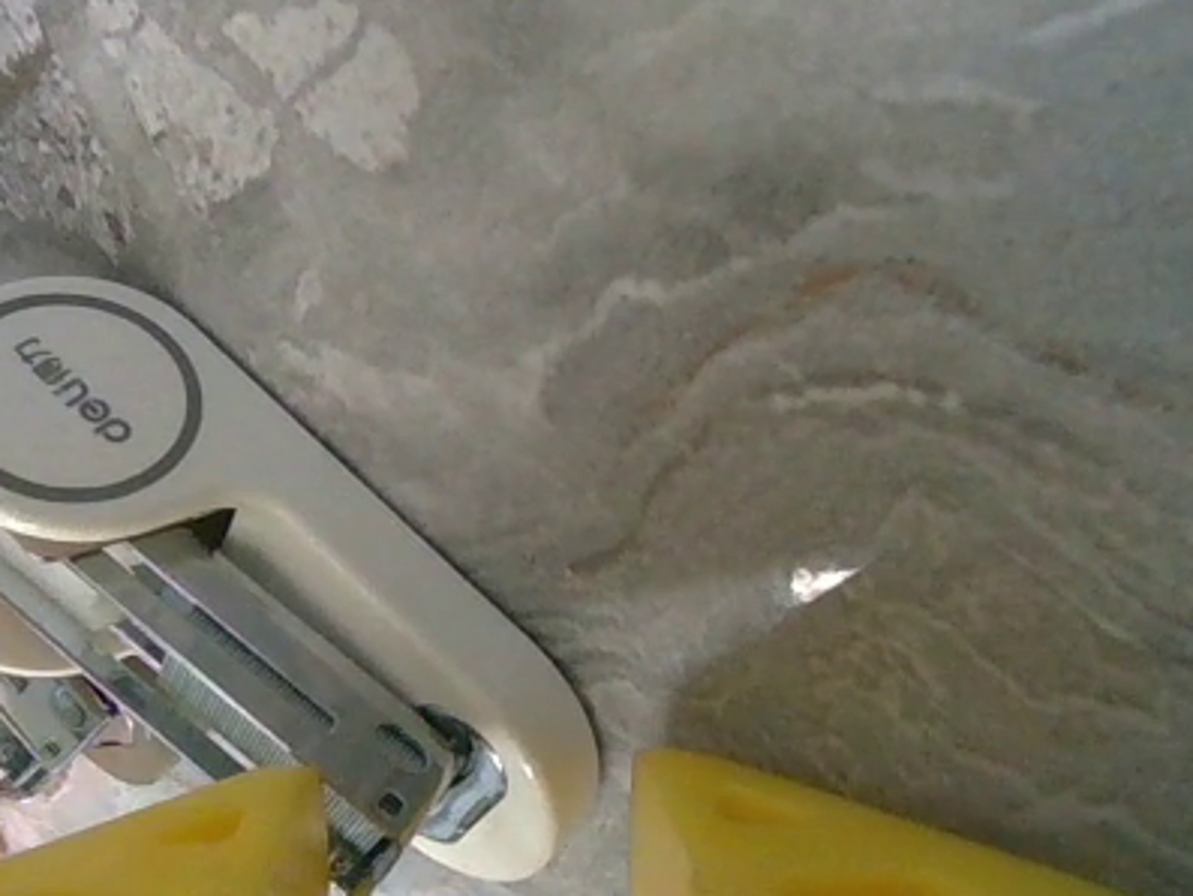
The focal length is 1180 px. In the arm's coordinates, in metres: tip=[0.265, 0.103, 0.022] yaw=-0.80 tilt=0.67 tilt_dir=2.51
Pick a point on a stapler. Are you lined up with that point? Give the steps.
Stapler: pixel (317, 548)
Where the gripper would land if lowered straight down: (495, 795)
Offset right in the image ≈ -0.017 m
Offset up in the image ≈ 0.017 m
Image right, in the arm's axes = (cos(yaw), sin(yaw)) = (cos(-0.80), sin(-0.80)) = (0.697, -0.717)
Image up, in the arm's axes = (-sin(yaw), cos(yaw)) = (0.717, 0.697)
Move = offset right * image right + offset up * image up = -0.017 * (0.697, -0.717) + 0.017 * (0.717, 0.697) = (0.000, 0.024) m
New position = tip + move = (0.265, 0.103) + (0.000, 0.024) = (0.265, 0.127) m
Length of the move = sqrt(0.000^2 + 0.024^2) = 0.024 m
Lined up (within 0.02 m)? 0.024 >= 0.02, so no
